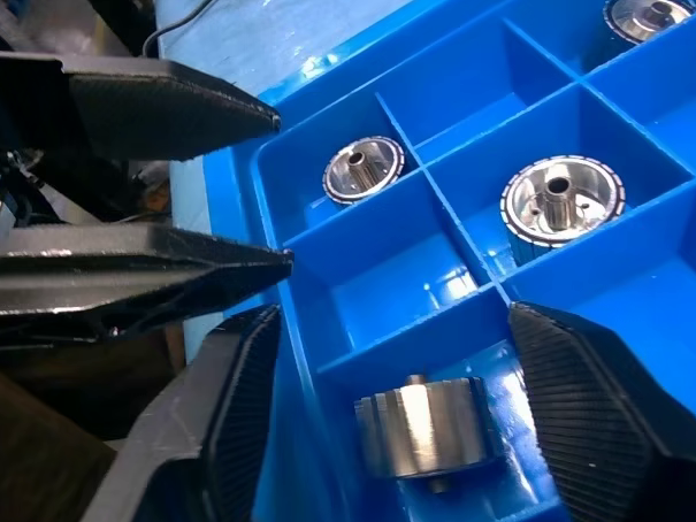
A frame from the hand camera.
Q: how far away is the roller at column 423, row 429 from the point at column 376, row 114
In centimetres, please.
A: Roughly 12.6 cm.
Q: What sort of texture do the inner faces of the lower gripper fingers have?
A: They are covered in fine parallel ridges.
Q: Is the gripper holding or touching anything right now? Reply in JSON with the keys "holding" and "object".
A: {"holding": false, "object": null}
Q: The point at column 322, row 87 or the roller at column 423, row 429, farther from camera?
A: The point at column 322, row 87.
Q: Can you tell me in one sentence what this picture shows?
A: Black gripper fingers are positioned over a blue divided tray that has shiny round metal parts in some of its compartments.
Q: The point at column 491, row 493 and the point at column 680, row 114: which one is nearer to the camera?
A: The point at column 491, row 493.
